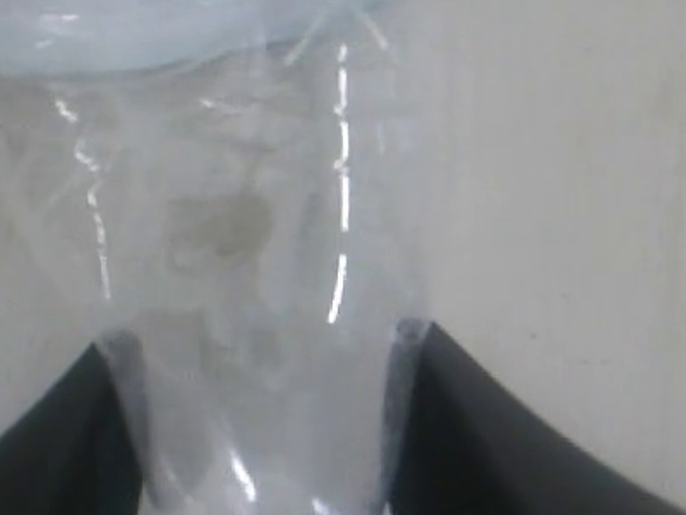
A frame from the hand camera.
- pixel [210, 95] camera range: 14.9 centimeters
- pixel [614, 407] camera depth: 16.5 centimeters
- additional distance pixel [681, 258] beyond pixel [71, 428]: 7.0 centimeters
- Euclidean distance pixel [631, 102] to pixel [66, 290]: 11.3 centimeters
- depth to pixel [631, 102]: 16.6 centimeters
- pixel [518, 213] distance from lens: 16.4 centimeters
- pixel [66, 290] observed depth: 15.5 centimeters
